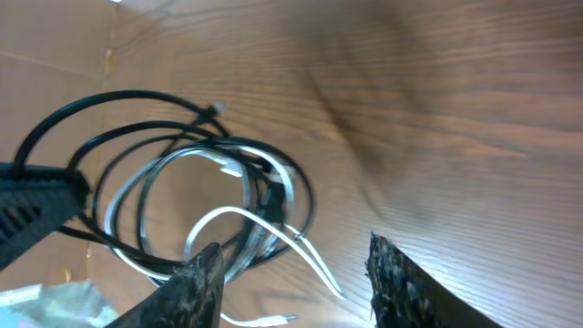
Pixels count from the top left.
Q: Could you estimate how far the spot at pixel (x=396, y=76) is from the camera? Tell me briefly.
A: Roughly 0.289m.
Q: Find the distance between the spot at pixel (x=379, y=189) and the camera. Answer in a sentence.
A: I'd say 0.295m.
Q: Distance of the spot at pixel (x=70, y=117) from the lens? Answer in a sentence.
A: That's 0.802m.
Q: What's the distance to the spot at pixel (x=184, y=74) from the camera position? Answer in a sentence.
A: That's 0.559m.
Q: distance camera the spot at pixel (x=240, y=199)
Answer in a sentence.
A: That's 0.433m.
